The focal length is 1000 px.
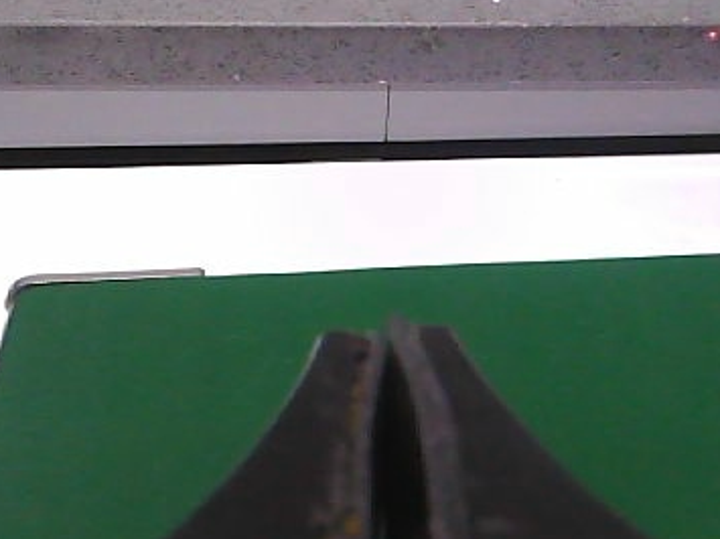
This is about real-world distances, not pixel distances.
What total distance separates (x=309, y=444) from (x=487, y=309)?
33.7cm

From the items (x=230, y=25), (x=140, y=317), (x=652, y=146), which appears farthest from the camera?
(x=652, y=146)

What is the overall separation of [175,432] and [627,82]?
36.5cm

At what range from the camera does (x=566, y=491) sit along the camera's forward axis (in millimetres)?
79

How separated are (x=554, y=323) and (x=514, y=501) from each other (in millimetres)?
342

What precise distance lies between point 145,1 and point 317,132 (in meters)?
0.13

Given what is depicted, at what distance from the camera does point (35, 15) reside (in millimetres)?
546

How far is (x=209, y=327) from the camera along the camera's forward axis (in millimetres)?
405

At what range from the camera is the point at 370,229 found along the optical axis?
0.57 metres

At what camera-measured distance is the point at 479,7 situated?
22.61 inches

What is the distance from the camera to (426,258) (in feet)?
1.80

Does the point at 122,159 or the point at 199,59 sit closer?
the point at 199,59

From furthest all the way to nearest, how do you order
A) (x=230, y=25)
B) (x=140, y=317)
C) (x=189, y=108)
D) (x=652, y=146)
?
1. (x=652, y=146)
2. (x=189, y=108)
3. (x=230, y=25)
4. (x=140, y=317)

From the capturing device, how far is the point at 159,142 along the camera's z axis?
60.6 centimetres

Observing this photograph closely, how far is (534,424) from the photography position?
0.37 m

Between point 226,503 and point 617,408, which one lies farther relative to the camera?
point 617,408

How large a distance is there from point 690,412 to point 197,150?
0.35 m

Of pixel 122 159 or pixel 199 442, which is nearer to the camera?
pixel 199 442

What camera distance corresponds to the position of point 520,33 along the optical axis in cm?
56.4

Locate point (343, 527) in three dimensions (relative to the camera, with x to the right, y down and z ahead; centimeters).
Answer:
(-0.1, 1.8, 7.2)

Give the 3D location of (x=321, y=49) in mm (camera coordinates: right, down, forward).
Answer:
(-22, -126, 563)

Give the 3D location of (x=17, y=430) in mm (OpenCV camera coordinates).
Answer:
(-120, 56, 363)

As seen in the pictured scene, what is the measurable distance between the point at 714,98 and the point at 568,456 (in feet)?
1.08
